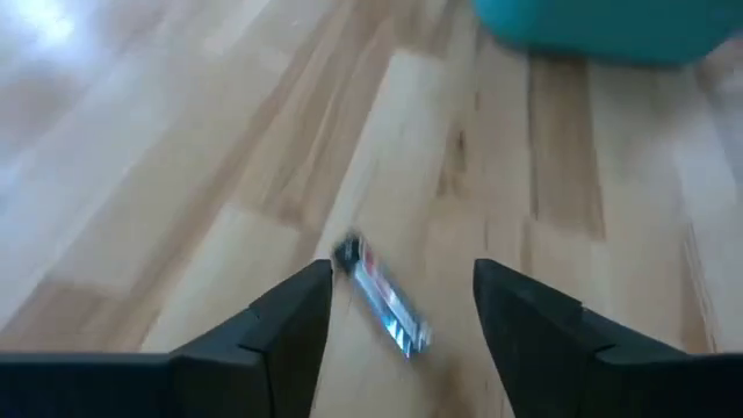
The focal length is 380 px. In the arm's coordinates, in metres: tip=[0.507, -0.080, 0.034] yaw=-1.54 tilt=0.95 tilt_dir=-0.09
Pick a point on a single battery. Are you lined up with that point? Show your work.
Single battery: pixel (383, 298)
Spot straight below the gripper: (383, 321)
Offset right in the image ≈ 0.000 m
Offset up in the image ≈ 0.009 m
Image right, in the arm's axes = (cos(yaw), sin(yaw)) = (cos(-1.54), sin(-1.54)) = (0.031, -1.000)
Image up, in the arm's axes = (-sin(yaw), cos(yaw)) = (1.000, 0.031)
Move = offset right · image right + offset up · image up = 0.000 · (0.031, -1.000) + 0.009 · (1.000, 0.031) = (0.009, 0.000) m
New position = tip + move = (0.507, -0.080) + (0.009, 0.000) = (0.516, -0.080) m
Distance to move = √(0.009² + 0.000²) = 0.009 m
Lined up (within 0.02 m)? 0.009 < 0.02, so yes
